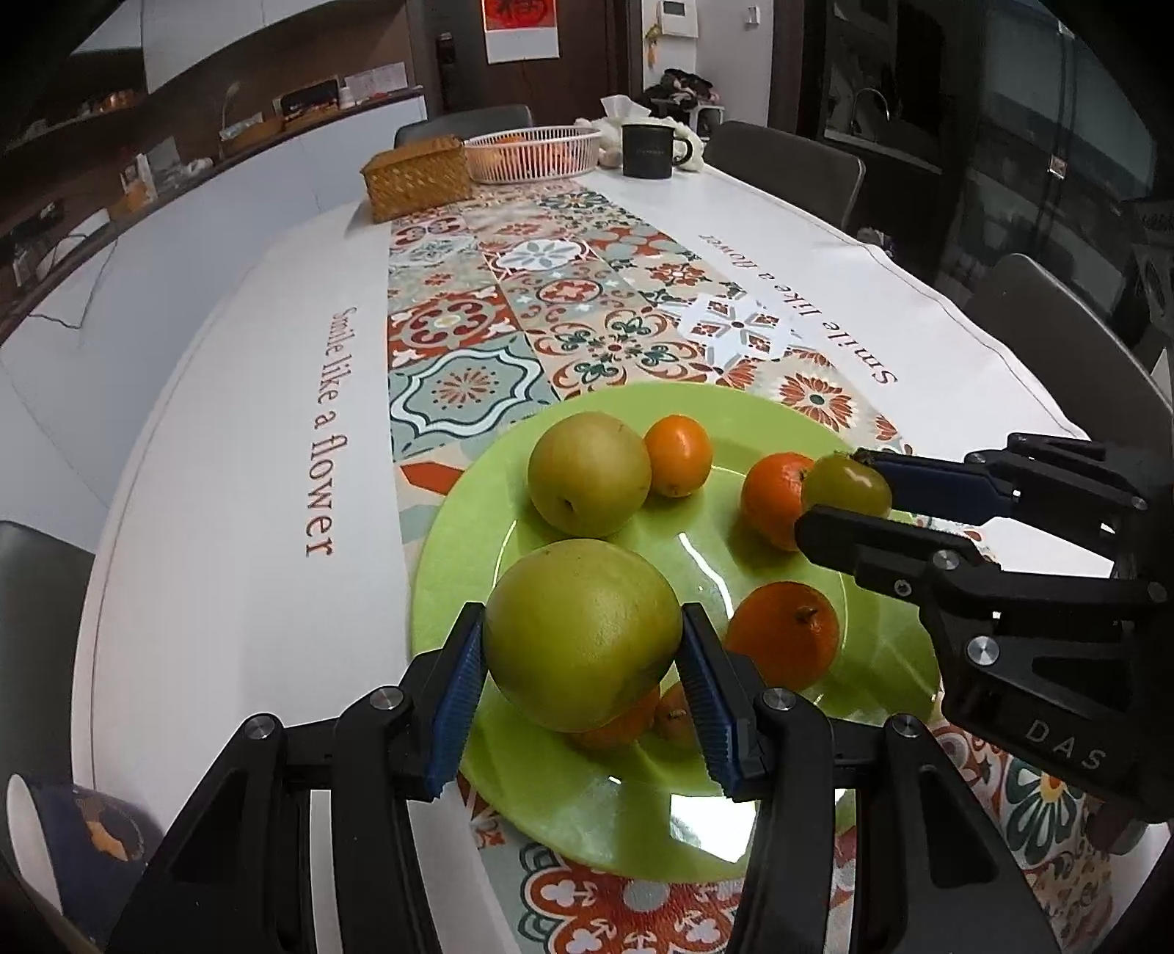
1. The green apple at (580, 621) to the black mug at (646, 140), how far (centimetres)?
75 centimetres
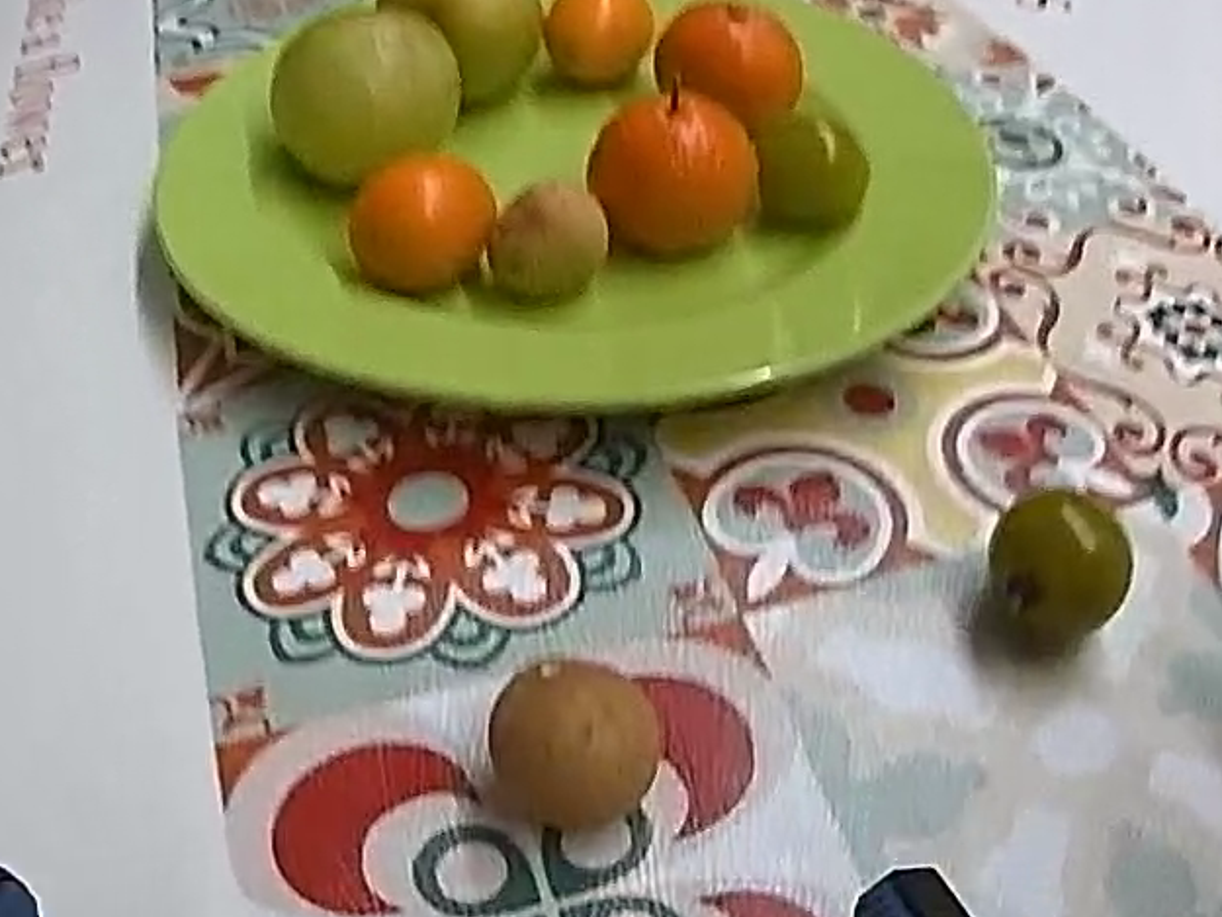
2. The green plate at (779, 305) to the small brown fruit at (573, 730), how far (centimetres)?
12 centimetres
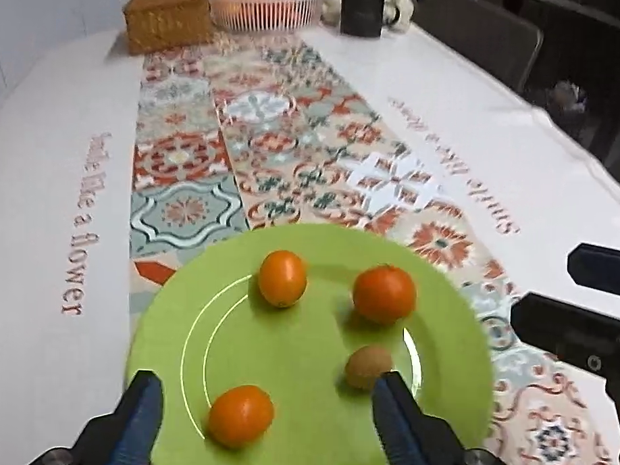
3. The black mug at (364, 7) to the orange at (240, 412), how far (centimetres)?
75 centimetres
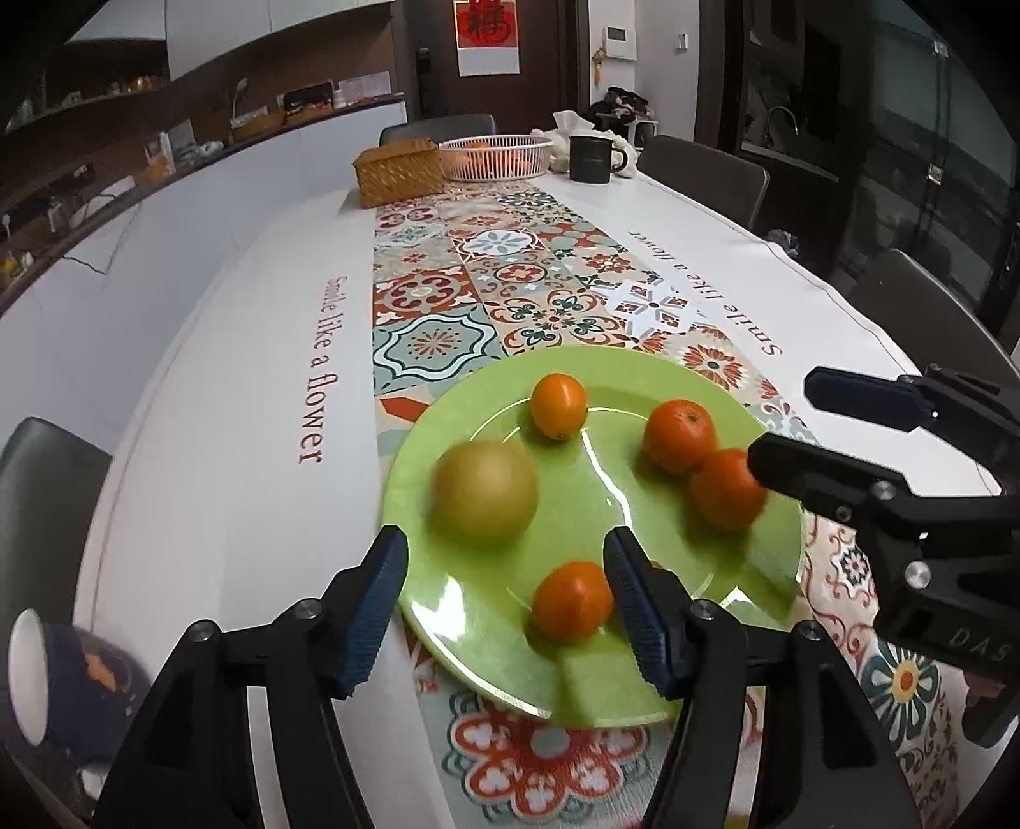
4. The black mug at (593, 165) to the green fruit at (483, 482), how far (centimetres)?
72 centimetres
